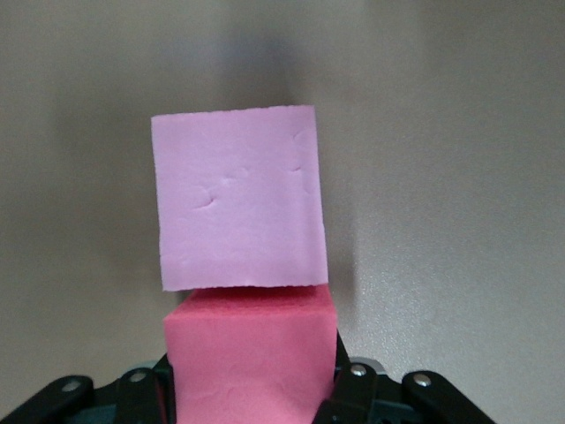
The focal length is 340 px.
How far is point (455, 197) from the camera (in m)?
0.172
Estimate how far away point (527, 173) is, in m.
0.171
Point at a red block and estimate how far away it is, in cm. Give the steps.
Location: (252, 349)
Opposite edges: (169, 359), (335, 353)
Size in the image = sqrt((335 - 169)^2 + (359 - 353)^2) = 166 px
Actual size ≈ 5.6 cm
Depth = focal length * actual size / size in the image = 340 * 5.6 / 166 = 11.5 cm
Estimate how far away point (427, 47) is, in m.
0.174
